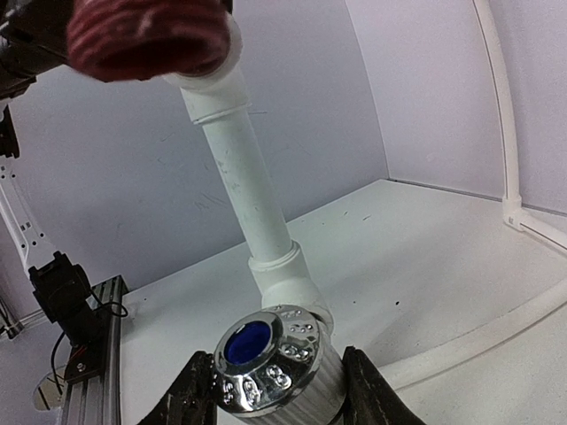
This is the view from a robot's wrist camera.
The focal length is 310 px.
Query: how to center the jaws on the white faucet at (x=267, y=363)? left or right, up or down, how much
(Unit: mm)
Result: Move the gripper 5 millimeters to the left and 16 millimeters up.
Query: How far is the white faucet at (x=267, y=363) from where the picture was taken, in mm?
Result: Roughly 78 millimeters.
